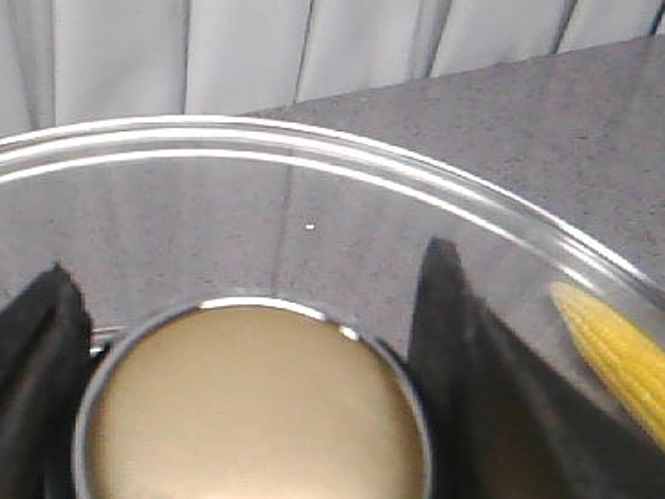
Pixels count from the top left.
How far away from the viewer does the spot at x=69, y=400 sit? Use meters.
0.105 meters
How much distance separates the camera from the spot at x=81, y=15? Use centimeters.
53.2 centimeters
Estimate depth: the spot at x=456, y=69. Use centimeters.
74.5 centimeters
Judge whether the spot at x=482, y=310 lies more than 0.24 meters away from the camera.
Nope
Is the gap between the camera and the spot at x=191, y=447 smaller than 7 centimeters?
Nope
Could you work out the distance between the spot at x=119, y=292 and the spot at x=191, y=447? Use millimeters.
406 millimeters
